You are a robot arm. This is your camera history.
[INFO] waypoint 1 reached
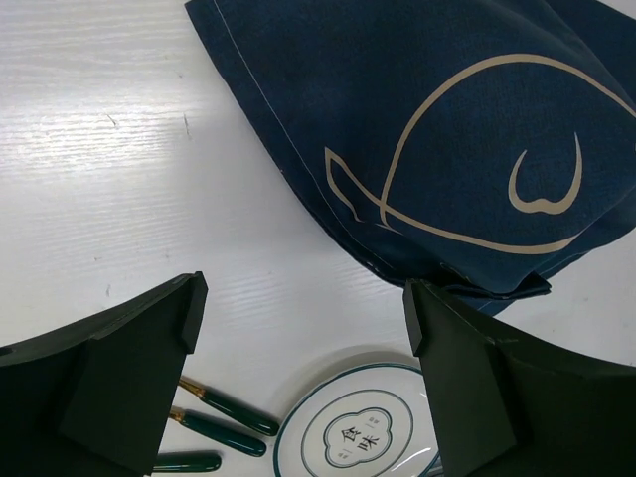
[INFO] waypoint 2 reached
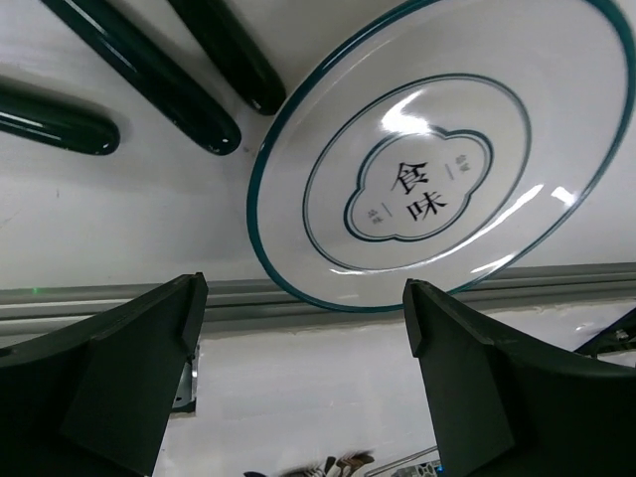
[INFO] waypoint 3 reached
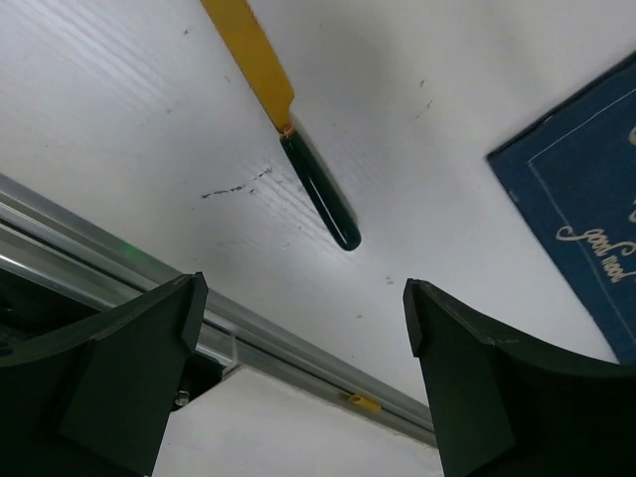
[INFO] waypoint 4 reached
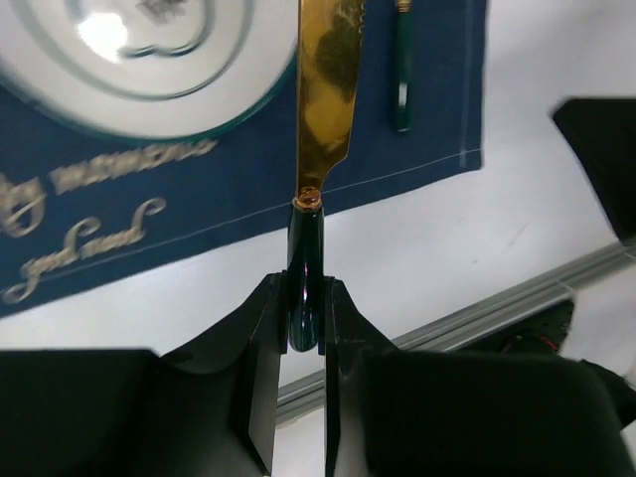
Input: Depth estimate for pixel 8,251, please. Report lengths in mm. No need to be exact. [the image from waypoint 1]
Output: I'd say 260 mm.
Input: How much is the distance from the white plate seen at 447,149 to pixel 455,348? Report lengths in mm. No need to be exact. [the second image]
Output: About 111 mm.
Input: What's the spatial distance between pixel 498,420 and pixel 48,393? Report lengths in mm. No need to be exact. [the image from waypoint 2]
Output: roughly 85 mm
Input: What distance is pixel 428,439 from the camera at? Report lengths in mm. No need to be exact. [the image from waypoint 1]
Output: 408 mm or so.
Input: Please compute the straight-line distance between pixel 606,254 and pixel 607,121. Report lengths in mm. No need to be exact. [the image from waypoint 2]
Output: Approximately 171 mm.
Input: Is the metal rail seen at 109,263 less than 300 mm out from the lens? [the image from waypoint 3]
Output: Yes.
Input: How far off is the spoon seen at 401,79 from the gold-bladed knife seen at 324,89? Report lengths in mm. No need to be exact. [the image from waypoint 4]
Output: ~191 mm
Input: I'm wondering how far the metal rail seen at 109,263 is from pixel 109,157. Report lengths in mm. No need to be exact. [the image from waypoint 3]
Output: Straight line: 72 mm.
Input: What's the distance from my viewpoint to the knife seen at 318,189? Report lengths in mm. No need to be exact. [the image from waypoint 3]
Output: Looks like 203 mm.
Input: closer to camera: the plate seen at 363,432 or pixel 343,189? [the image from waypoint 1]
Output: Pixel 343,189 sits closer.
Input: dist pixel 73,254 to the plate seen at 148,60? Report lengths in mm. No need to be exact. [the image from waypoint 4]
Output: approx 135 mm
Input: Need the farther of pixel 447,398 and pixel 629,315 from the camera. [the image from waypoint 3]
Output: Pixel 629,315 is the more distant one.
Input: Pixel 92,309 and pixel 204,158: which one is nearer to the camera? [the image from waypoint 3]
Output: The closer one is pixel 204,158.
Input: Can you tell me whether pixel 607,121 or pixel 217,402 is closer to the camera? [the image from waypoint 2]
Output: Pretty sure it's pixel 607,121.
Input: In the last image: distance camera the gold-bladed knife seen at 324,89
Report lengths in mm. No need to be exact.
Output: Around 115 mm.
